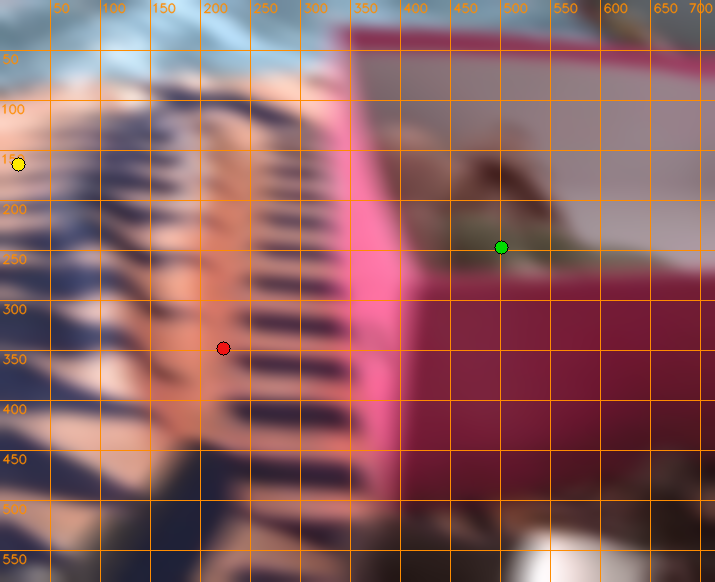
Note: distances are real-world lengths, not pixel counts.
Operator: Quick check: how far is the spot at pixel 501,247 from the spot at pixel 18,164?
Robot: That's roughly 37.5 centimetres.
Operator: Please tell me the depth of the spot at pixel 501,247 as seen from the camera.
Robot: 23.5 centimetres from the camera.
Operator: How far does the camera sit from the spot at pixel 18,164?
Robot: Roughly 42.7 centimetres from the viewpoint.
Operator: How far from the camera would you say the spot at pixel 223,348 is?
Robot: The depth is 28.7 centimetres.
